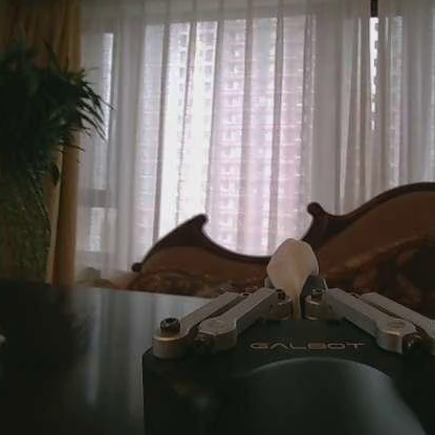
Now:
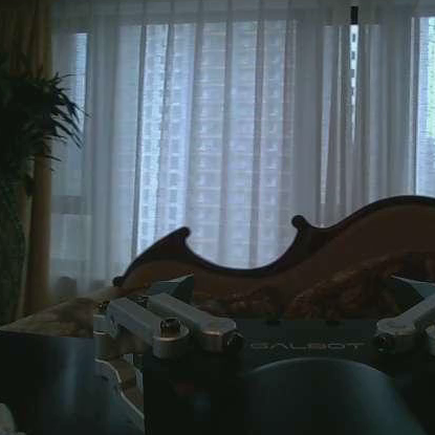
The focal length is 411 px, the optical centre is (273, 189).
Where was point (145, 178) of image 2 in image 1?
[167, 170]
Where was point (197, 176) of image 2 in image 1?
[219, 166]
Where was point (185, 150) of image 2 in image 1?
[207, 141]
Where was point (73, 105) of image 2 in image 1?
[98, 97]
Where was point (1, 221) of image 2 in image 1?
[29, 208]
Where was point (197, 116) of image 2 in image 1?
[219, 109]
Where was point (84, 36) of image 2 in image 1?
[111, 35]
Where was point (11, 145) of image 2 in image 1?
[38, 134]
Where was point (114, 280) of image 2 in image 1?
[133, 266]
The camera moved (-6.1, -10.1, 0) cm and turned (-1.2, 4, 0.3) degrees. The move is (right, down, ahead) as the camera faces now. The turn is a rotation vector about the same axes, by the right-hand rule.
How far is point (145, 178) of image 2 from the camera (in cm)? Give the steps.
Match in image 1: (167, 170)
Lens distortion: small
Corrected for the turn = (167, 170) rotated by (1.2, -4, -0.3) degrees = (136, 162)
Shift in y = 162 − 178 = -16 px
Pixels from centre = 162 − 189 = -27 px
Depth = (focal length × move down − pixels from centre × move ahead) / shift = (411 × (-10.1) − (-27) × 0) / (-16) = (-4151.1 − 0) / (-16) = -4151.1 / (-16) = 259.4 cm
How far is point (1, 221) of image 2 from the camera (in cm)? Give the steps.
Match in image 1: (29, 208)
Lens distortion: small
Corrected for the turn = (29, 208) rotated by (1.2, -4, -0.3) degrees = (-11, 201)
Shift in y = 201 − 221 = -20 px
Pixels from centre = 201 − 189 = 12 px
Depth = (focal length × move down − pixels from centre × move ahead) / shift = (411 × (-10.1) − 12 × 0) / (-20) = (-4151.1 − 0) / (-20) = -4151.1 / (-20) = 207.6 cm
